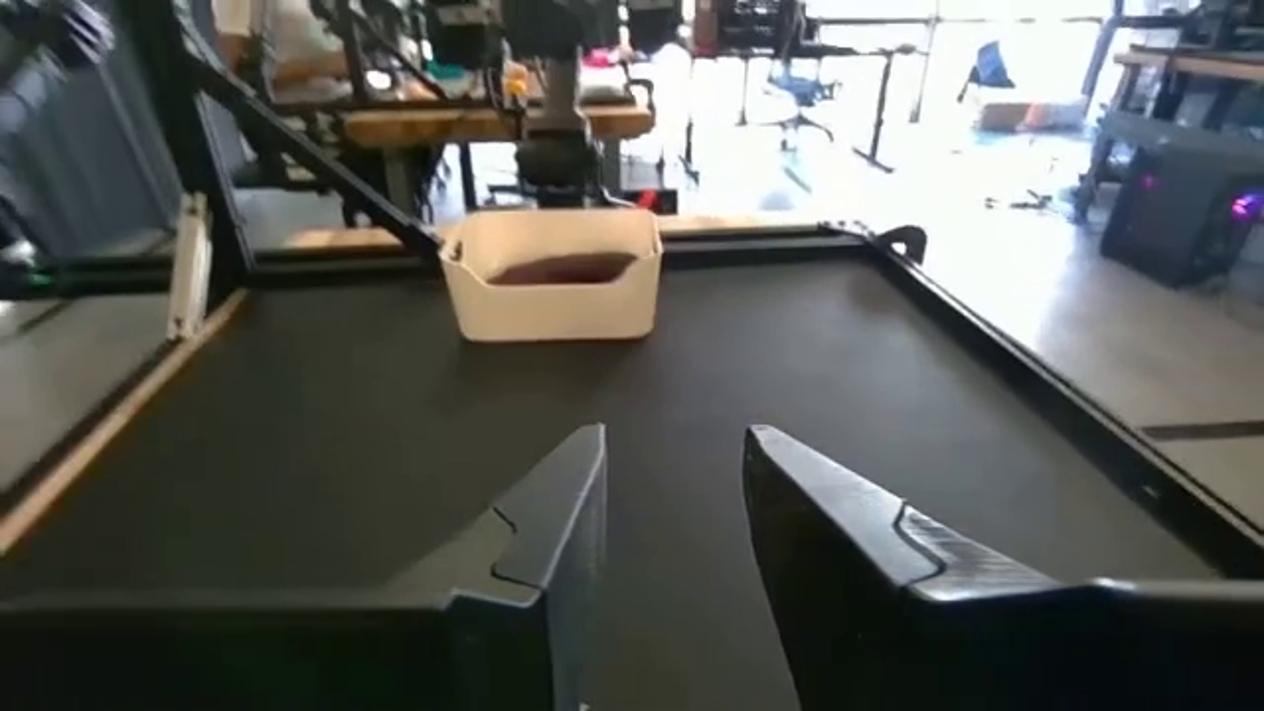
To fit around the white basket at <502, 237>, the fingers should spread 19.0 cm.
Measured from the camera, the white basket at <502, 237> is 68.6 cm away.
